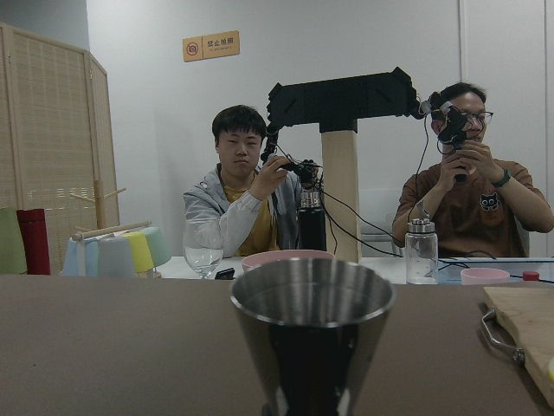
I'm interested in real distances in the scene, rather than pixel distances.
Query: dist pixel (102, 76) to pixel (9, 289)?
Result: 1.82 meters.
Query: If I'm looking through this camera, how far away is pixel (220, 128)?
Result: 1.38 meters.
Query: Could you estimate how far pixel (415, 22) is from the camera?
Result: 2.30 meters.
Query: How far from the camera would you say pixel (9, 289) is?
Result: 0.69 meters.
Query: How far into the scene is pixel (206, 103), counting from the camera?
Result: 2.70 meters.
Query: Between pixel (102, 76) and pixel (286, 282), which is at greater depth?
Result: Pixel (102, 76).
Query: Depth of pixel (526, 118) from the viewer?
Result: 2.16 meters.
